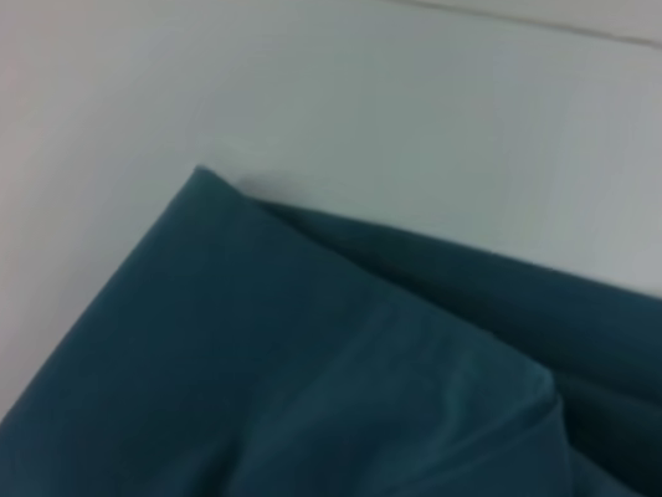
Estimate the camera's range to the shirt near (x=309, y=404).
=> 26.2 cm.
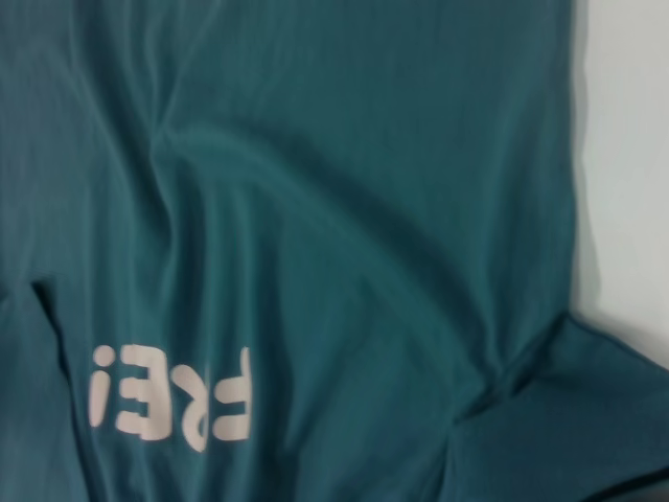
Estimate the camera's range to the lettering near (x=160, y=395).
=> 37.5 cm.
